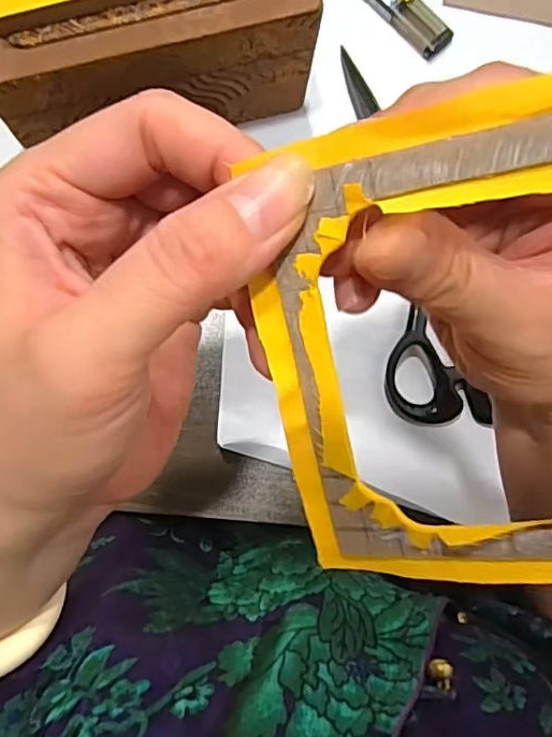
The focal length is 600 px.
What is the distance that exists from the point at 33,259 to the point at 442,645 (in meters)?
0.212

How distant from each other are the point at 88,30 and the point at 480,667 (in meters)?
0.332

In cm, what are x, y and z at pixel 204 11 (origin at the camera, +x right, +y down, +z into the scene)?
(-3.6, -17.8, 29.1)

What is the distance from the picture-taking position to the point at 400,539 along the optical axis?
0.155 m

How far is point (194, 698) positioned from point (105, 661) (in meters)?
0.036

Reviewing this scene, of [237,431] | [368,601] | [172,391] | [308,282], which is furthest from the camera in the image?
[237,431]

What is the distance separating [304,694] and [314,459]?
0.115m

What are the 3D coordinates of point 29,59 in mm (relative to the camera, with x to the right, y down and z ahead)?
(-123, -153, 285)

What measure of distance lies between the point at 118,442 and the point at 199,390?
0.233 metres

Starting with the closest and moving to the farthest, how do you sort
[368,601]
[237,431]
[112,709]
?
[112,709] < [368,601] < [237,431]

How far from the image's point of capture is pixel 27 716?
0.686 feet

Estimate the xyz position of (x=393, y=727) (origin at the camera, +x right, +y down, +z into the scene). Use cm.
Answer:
(3.9, 12.3, 21.3)

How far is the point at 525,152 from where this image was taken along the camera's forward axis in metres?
0.116

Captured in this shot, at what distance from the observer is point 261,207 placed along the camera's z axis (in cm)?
12.4

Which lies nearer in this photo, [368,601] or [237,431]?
[368,601]

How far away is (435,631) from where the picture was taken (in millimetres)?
252

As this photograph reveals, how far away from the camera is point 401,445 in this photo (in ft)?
1.226

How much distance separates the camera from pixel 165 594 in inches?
11.07

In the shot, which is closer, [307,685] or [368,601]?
[307,685]

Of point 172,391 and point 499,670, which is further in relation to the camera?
point 499,670

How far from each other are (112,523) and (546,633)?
22.6 centimetres

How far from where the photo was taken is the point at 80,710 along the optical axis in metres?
0.205

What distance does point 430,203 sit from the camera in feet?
0.406
